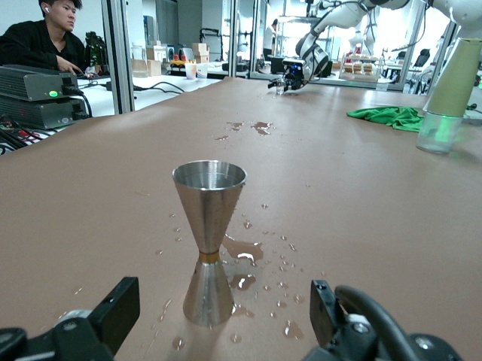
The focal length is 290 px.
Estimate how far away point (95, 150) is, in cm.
54.0
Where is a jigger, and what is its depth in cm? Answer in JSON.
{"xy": [209, 206], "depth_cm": 17.3}
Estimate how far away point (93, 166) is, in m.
0.472
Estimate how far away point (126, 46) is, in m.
0.701
